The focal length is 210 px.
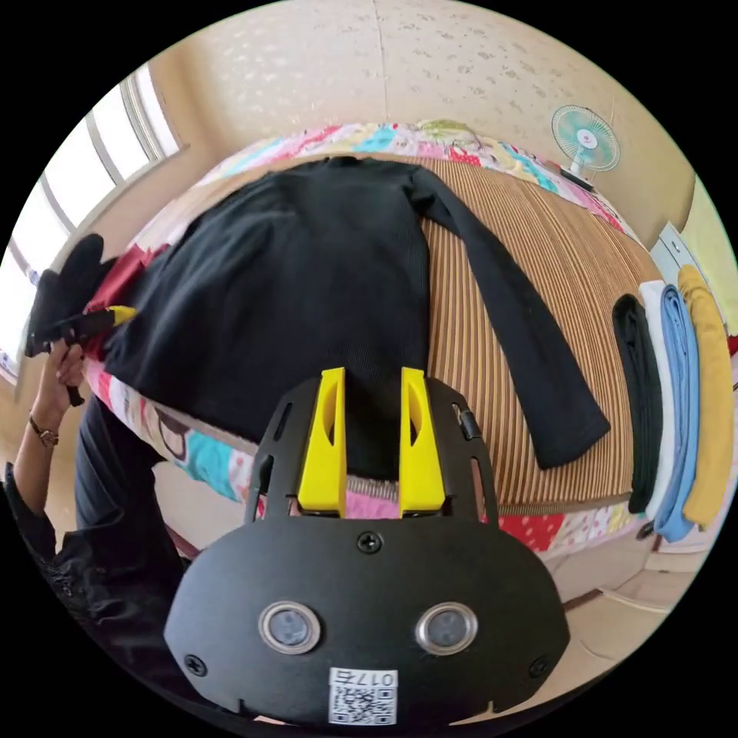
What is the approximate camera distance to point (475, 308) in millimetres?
215

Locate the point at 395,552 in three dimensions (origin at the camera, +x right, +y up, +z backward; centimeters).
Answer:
(0.7, -4.4, -4.3)

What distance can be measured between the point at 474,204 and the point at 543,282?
0.219 m

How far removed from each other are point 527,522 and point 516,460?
0.068 meters

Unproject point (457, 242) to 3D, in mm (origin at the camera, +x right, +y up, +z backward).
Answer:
(126, 190, -256)

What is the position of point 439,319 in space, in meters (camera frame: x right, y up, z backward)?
(0.074, 0.059, -0.214)

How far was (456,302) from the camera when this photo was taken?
22.0 centimetres

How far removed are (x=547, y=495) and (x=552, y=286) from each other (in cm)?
28.0

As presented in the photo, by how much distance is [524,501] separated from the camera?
5.71 inches

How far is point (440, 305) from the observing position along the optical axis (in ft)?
0.721

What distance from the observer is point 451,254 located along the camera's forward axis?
248 mm

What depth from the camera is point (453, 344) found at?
0.203 metres

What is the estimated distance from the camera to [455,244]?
0.837ft

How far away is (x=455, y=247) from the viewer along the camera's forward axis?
25.2cm

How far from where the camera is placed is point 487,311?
0.698ft
